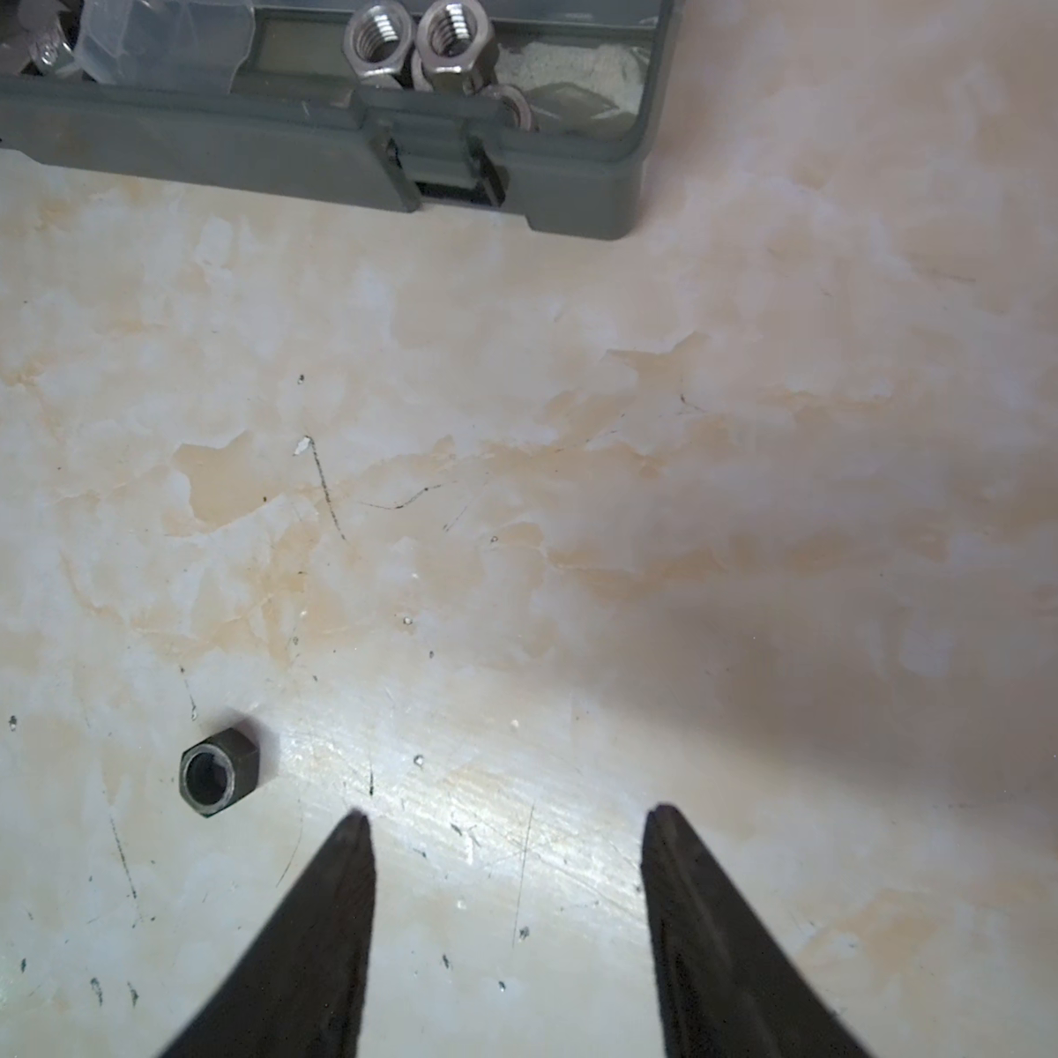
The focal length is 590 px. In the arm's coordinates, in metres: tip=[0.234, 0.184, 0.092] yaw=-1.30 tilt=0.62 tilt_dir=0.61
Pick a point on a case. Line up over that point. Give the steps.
Case: at (197, 129)
Going straight down, the gripper lands at: (567, 721)
Error right in the image ≈ -0.096 m
Error up in the image ≈ 0.155 m
Image right, in the arm's axes = (cos(yaw), sin(yaw)) = (cos(-1.30), sin(-1.30)) = (0.267, -0.964)
Image up, in the arm's axes = (-sin(yaw), cos(yaw)) = (0.964, 0.267)
Move = error right × image right + error up × image up = -0.096 × (0.267, -0.964) + 0.155 × (0.964, 0.267) = (0.124, 0.134) m
Goal = tip + move = (0.234, 0.184) + (0.124, 0.134) = (0.358, 0.318) m
Length of the move = √(0.124² + 0.134²) = 0.183 m
Already lined up (within 0.02 m)? 0.183 ≥ 0.02, so no
